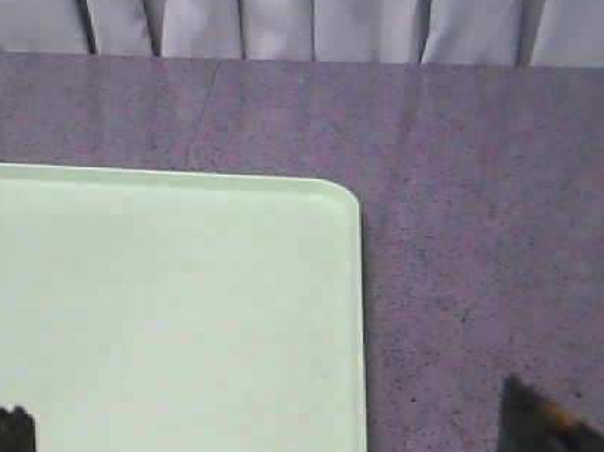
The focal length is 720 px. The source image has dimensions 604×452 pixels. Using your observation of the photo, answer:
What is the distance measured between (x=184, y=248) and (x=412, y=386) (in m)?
0.167

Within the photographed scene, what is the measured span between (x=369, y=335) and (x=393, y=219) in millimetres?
118

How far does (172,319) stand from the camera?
401mm

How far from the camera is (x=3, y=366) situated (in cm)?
36.5

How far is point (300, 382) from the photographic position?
0.369 metres

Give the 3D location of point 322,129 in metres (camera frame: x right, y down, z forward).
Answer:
(0.017, -0.079, 0.606)

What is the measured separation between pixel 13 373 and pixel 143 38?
1.462 ft

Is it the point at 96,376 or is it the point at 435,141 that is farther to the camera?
the point at 435,141

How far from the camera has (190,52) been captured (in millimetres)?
726

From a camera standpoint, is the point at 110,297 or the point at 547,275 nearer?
the point at 110,297

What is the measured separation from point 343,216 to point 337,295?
8.2 cm

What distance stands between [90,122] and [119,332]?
0.273 m

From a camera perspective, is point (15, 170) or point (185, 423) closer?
point (185, 423)

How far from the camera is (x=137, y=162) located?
55.2 centimetres

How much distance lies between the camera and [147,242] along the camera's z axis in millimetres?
455

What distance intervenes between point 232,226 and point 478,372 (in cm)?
18.2

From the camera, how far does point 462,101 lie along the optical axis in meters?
0.653

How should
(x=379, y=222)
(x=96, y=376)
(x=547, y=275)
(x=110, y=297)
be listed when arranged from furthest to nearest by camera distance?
(x=379, y=222) > (x=547, y=275) > (x=110, y=297) > (x=96, y=376)

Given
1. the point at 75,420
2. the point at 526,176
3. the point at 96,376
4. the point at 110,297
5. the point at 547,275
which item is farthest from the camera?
the point at 526,176

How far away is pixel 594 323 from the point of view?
0.421m

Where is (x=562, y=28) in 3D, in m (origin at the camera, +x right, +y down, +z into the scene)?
(0.239, -0.182, 0.704)

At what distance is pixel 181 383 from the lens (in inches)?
14.32

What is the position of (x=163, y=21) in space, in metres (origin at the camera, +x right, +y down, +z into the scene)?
(-0.137, -0.203, 0.720)
